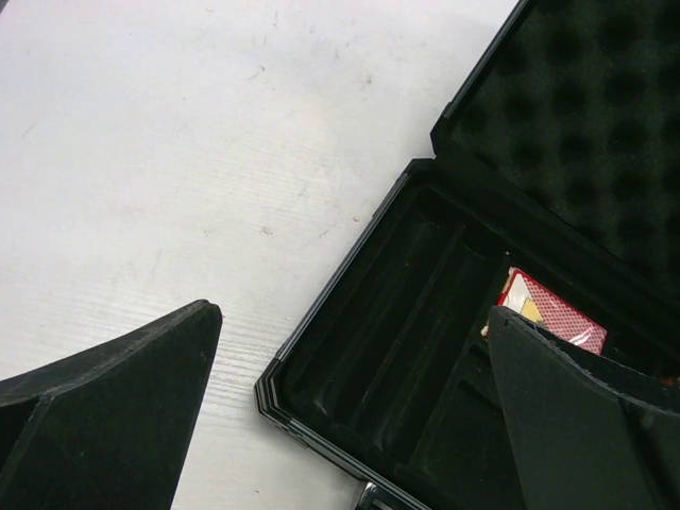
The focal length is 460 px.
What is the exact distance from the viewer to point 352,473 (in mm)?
264

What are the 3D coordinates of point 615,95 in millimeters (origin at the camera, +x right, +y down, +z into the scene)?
(190, -110, 304)

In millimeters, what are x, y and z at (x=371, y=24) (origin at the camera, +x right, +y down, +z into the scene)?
(32, -226, 453)

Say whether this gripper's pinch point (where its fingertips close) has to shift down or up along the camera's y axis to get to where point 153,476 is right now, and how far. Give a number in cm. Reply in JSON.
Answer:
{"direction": "down", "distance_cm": 3.3}

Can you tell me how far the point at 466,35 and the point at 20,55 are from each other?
0.401m

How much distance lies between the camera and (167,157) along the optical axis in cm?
34.8

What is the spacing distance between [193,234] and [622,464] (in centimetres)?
30.4

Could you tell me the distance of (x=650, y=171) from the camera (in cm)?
31.7

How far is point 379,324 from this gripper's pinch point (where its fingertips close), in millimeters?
176

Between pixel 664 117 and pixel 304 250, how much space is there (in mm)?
269

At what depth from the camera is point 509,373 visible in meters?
0.121

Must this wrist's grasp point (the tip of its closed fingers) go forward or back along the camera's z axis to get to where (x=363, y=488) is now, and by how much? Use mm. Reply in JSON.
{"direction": "forward", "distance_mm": 102}

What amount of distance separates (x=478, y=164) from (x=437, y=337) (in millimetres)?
133

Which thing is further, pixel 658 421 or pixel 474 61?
pixel 474 61

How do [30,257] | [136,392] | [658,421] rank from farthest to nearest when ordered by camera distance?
[30,257] → [136,392] → [658,421]

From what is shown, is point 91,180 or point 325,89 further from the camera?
point 325,89

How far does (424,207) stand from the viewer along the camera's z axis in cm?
35.6

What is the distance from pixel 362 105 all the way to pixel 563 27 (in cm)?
17.2

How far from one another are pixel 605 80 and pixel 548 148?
0.056 m

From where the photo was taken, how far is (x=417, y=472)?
0.937 feet

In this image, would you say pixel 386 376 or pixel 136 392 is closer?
pixel 136 392

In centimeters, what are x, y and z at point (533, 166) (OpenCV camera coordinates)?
(14.6, -6.7, 33.8)

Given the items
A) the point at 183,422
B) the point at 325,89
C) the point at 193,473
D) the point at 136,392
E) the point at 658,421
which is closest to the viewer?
the point at 658,421

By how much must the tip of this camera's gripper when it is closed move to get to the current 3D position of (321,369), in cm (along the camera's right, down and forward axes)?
(-1.5, 5.5, 15.0)

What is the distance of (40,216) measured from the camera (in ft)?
1.021

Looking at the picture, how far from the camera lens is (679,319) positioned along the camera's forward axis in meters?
0.334

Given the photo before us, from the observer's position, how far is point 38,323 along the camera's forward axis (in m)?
0.287
